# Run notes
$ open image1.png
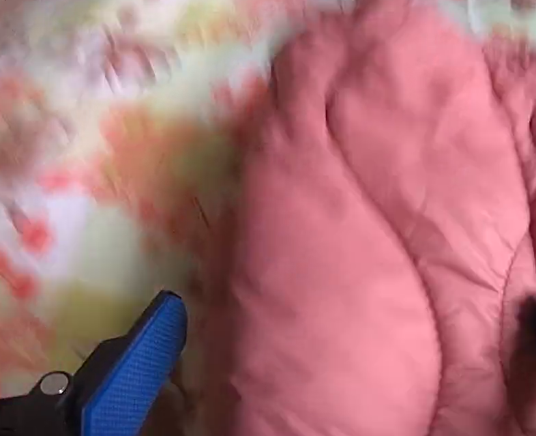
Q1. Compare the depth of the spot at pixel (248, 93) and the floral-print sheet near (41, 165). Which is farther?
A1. the spot at pixel (248, 93)

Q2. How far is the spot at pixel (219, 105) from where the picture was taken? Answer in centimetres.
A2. 24.4 cm

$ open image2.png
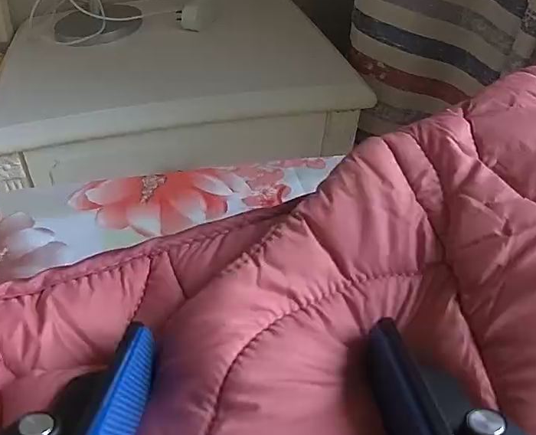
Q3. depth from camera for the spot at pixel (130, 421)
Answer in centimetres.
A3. 9.0 cm

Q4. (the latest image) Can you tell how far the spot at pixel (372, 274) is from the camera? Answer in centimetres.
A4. 12.1 cm

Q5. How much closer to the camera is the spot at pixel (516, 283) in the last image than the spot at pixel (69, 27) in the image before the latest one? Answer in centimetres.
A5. 16.1 cm

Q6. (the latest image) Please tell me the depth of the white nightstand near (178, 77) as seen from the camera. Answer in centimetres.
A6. 60.1 cm

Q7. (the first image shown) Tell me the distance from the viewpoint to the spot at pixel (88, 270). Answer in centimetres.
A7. 18.8 cm

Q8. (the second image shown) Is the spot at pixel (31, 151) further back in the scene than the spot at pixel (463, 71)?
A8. no

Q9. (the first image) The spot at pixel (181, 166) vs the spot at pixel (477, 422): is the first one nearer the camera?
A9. no

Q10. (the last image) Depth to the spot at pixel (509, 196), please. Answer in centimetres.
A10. 12.4 cm

